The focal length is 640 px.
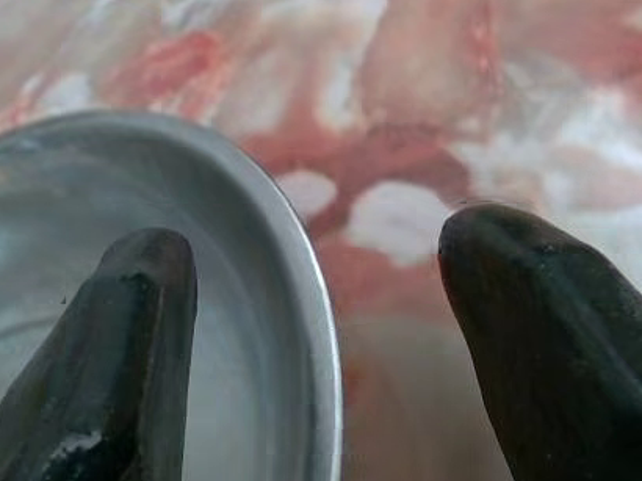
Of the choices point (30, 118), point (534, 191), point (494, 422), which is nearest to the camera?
point (494, 422)

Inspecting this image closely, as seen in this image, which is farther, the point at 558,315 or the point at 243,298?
the point at 243,298

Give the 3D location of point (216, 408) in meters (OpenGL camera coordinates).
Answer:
(-0.021, -0.034, -0.125)

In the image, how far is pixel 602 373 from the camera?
0.063 m

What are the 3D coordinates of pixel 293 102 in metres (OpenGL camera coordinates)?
(-0.009, 0.042, -0.196)

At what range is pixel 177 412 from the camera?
7.9cm

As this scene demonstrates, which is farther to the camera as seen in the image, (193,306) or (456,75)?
(456,75)

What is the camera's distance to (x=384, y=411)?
112mm

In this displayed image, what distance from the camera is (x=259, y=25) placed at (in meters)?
0.238

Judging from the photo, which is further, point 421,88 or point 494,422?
point 421,88

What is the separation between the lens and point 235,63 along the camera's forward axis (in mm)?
227

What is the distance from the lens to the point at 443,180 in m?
0.151

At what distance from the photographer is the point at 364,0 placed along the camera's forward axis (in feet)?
0.722

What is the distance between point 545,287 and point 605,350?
1.1cm

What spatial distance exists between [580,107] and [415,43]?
5.8 cm

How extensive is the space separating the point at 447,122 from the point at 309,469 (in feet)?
0.328

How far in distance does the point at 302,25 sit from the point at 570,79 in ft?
0.328

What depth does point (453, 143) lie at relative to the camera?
0.159 meters

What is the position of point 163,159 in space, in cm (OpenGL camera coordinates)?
(-4.1, 2.1, -16.2)

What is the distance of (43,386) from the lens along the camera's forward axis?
0.060 m

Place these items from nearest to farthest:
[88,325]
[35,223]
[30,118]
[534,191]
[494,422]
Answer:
[88,325], [494,422], [534,191], [35,223], [30,118]

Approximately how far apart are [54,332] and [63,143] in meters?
0.114

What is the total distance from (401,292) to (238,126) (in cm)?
9.2
